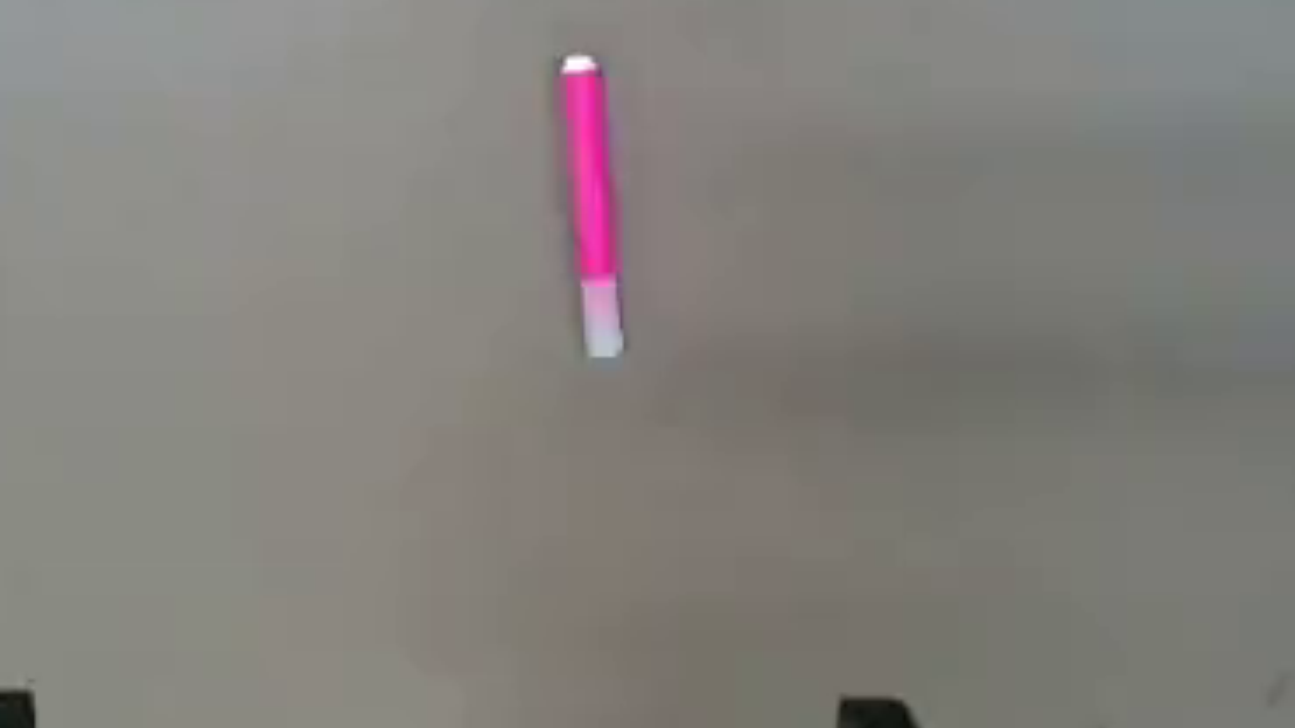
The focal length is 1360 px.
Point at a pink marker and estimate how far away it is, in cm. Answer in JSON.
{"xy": [586, 82], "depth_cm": 58.4}
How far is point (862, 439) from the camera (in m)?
0.623
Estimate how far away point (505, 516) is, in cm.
63.1
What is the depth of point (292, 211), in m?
0.605
